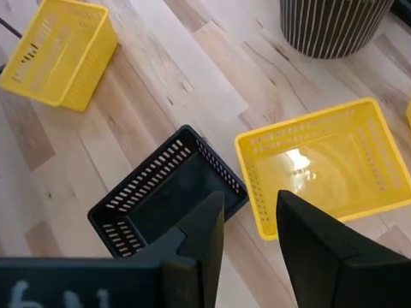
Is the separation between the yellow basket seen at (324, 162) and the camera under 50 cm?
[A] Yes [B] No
[A] Yes
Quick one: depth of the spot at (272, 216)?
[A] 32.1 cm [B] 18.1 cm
[A] 32.1 cm
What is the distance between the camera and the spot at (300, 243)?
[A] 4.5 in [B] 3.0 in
[B] 3.0 in
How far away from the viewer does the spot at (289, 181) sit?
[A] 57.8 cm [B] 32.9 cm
[B] 32.9 cm
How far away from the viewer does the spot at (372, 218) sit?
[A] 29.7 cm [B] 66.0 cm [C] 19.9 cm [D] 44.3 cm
[A] 29.7 cm
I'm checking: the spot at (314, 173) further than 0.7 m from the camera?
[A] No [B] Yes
[A] No
